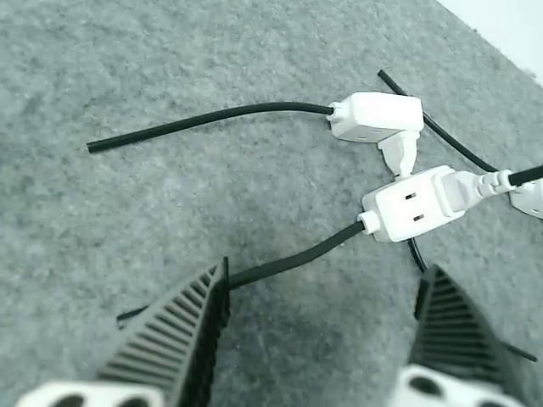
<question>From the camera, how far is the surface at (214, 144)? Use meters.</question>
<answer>0.188 meters</answer>
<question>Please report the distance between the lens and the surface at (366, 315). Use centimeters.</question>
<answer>19.0 centimeters</answer>
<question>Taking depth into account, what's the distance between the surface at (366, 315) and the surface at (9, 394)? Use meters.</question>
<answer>0.148 meters</answer>
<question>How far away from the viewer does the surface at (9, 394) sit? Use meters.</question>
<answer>0.119 meters</answer>
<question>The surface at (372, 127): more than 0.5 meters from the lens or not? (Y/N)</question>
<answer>N</answer>
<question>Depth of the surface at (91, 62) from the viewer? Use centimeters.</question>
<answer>17.6 centimeters</answer>
